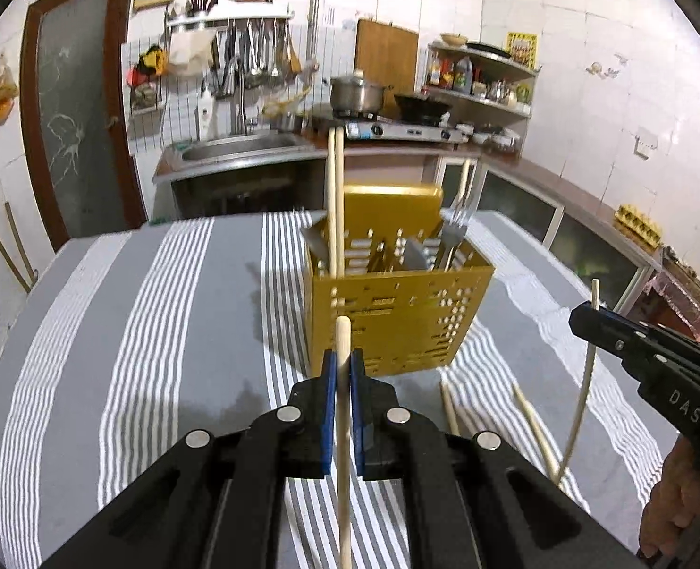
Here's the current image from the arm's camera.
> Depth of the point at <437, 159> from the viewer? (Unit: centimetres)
Estimated at 126.7 centimetres.
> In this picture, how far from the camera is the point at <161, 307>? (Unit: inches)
It's 12.2 inches away.
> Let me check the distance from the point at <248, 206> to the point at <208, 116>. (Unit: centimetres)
50.7 centimetres or so.
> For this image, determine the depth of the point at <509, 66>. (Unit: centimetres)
Somewhere near 124.1 centimetres.
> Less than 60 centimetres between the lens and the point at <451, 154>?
Nope.
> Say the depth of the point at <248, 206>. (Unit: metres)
That's 1.164 metres.
